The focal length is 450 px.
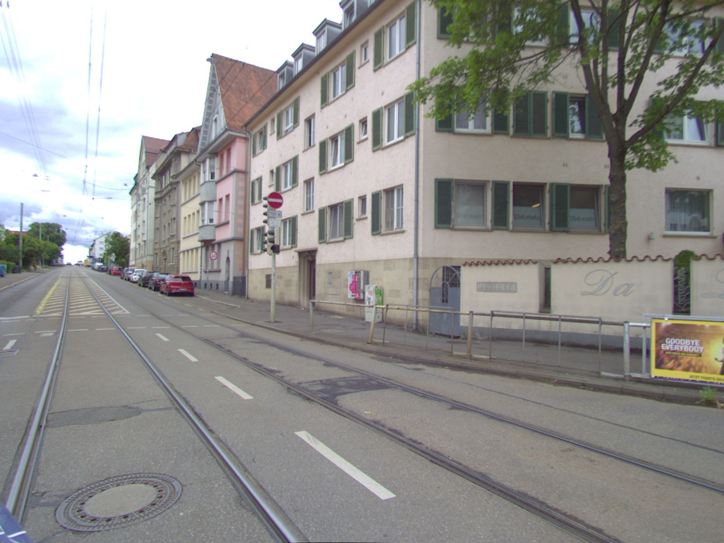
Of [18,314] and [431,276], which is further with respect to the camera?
[18,314]

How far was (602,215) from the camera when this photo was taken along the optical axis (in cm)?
1505

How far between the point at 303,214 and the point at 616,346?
14.6m

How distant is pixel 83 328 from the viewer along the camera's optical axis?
1373cm

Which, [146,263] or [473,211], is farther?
[146,263]

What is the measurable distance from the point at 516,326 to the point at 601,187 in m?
6.60

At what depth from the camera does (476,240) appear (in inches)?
563

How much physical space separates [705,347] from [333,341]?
7.37 m

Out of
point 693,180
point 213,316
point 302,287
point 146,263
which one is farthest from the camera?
point 146,263

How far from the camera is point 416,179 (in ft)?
46.6

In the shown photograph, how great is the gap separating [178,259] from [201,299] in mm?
20010

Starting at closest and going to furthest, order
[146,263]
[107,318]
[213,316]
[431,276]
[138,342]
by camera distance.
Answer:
[138,342] → [431,276] → [107,318] → [213,316] → [146,263]

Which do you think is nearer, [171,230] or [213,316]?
[213,316]

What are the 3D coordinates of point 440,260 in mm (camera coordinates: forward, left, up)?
(14120, -2413, 316)

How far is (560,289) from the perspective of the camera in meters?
10.7

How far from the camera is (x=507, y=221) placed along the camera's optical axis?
1446 centimetres

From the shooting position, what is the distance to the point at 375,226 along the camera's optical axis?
16.1 meters

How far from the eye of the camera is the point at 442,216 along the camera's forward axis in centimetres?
1417

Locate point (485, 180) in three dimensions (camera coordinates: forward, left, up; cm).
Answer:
(1441, -386, 278)

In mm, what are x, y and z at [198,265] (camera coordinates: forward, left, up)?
(37935, 13990, 465)

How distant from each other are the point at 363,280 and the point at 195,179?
96.8ft

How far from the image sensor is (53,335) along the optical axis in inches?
482

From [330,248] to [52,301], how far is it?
18.0m
